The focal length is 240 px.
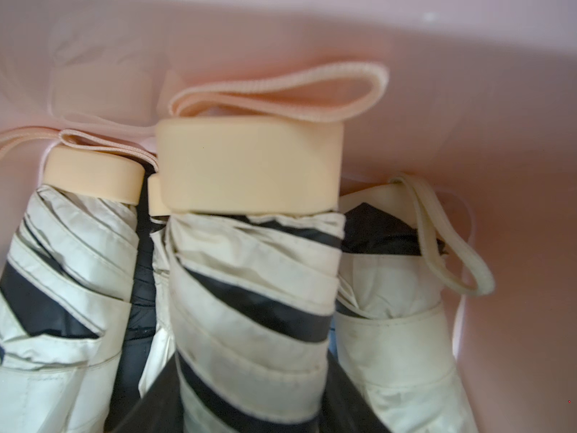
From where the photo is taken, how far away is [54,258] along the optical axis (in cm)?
9.7

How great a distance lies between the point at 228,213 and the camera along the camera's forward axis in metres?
0.059

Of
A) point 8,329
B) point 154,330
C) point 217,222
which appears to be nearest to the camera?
point 217,222

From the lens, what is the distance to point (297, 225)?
0.061m

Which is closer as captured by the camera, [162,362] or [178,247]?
[178,247]

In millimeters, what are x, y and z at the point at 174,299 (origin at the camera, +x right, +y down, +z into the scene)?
(-30, 20, 60)

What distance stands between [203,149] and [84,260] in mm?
92

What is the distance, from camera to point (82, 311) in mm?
99

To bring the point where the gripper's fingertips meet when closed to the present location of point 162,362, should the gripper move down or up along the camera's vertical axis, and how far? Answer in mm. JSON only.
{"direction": "down", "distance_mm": 34}

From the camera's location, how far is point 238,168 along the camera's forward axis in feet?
0.188

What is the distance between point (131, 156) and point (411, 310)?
153mm

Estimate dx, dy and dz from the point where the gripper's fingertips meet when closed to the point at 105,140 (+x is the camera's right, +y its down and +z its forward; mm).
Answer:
(-76, -84, 11)

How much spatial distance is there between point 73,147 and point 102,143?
0.013 m

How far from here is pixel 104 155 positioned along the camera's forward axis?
10.4cm

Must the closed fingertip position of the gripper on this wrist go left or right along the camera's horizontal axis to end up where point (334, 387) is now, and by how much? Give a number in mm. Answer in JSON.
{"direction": "right", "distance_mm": 26}

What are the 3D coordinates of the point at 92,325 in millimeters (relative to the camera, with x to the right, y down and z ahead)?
(-92, 48, 102)

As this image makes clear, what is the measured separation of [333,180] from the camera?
6.3 cm

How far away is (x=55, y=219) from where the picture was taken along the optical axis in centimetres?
9.7

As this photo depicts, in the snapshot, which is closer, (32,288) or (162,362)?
(32,288)

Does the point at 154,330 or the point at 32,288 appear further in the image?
the point at 154,330

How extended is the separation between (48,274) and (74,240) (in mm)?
18

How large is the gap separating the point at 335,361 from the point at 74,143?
0.456 feet

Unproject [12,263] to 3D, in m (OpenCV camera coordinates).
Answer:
(-0.125, 0.020, 0.093)

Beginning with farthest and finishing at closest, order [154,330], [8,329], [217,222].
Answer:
[154,330], [8,329], [217,222]

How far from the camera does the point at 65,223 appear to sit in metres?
0.098

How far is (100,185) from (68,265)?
0.037m

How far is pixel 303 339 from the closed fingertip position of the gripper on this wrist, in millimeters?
43
